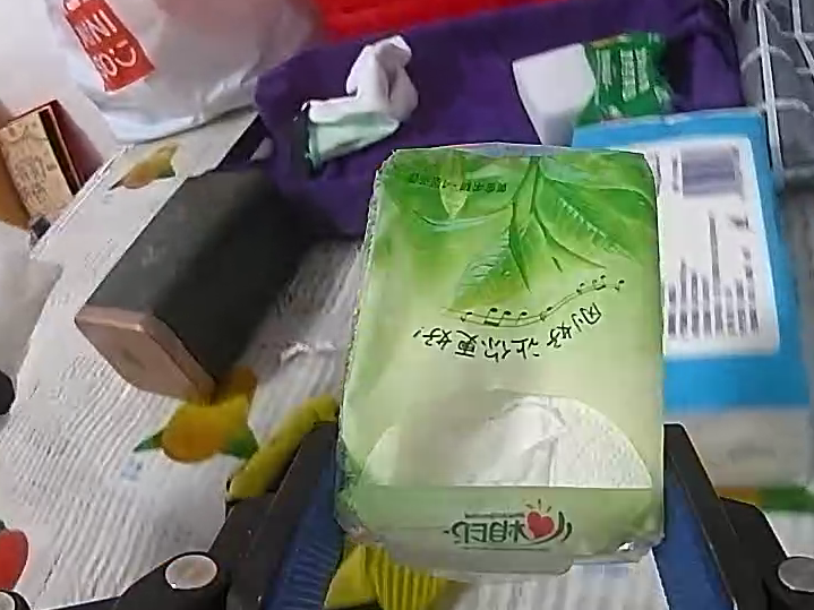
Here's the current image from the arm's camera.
> Actual length of the green tissue pack, please.
roughly 7.6 centimeters
> Jaw opening for the green tissue pack?
roughly 5.2 centimeters
> So how far away from us is the green tissue pack in this picture?
roughly 11.4 centimeters
